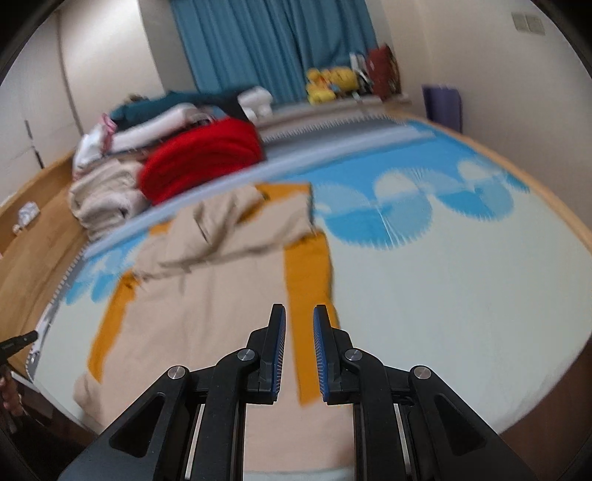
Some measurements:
Input: Let me know the depth of the spot at pixel 163,87.
Output: ~100.4 cm
Input: Out of the spot at pixel 137,251 and the spot at pixel 235,148, which one is the farther away?
Output: the spot at pixel 235,148
Input: Please estimate how far the spot at pixel 342,181 lies from the spot at pixel 137,251.
Output: ~76.1 cm
Input: Depth of the spot at pixel 235,219 from the viewer?
Output: ~58.8 cm
Input: Compute the depth of the spot at pixel 317,182 in camera coordinates.
Output: ~68.6 cm
Input: distance from the spot at pixel 235,219 to the spot at pixel 317,182?
Output: ~27.7 cm
Input: If you stretched a string from the spot at pixel 209,186 straight to the spot at pixel 235,148, how long would it be?
Output: ~19.2 cm
